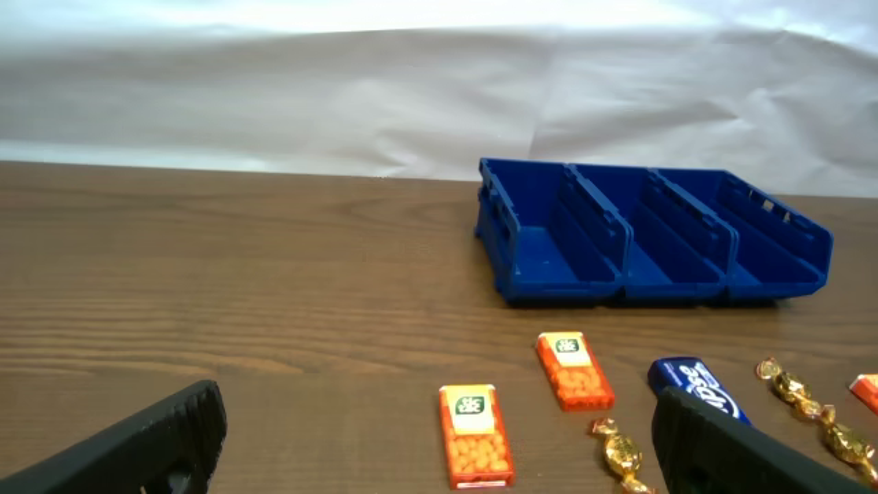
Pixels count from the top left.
From the camera, how far is the gold candy at pixel <623, 454>?
Around 26.5 cm
Give the along-axis distance from the fingertip plane to the orange plastic mint box at pixel <476, 445>.
Around 11.5 cm
left or right of the jaws: the gold candy at pixel <623, 454>
Right
The gripper should point straight at the orange plastic mint box at pixel <476, 445>. How far must it move in each in-plane direction?
Right by 2.1 cm, then down by 14.9 cm
